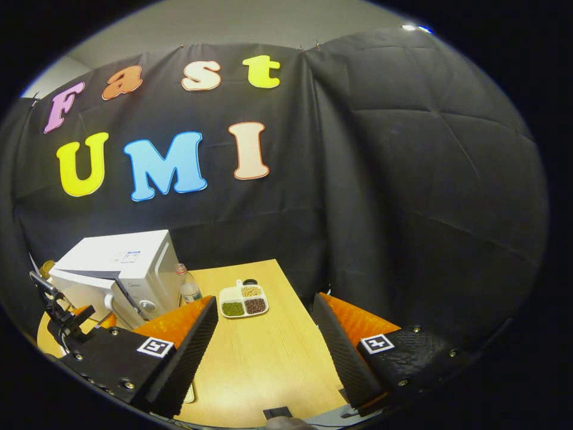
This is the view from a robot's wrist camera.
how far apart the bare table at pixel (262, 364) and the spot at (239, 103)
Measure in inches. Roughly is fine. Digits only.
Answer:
43
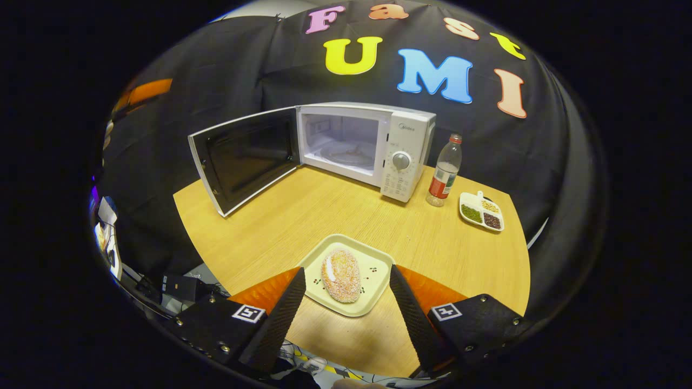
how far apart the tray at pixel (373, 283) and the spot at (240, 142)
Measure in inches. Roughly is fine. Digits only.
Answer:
17
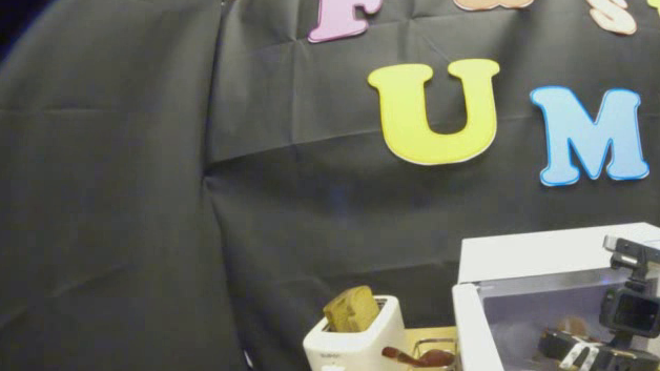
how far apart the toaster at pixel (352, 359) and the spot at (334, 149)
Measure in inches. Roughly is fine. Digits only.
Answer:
23
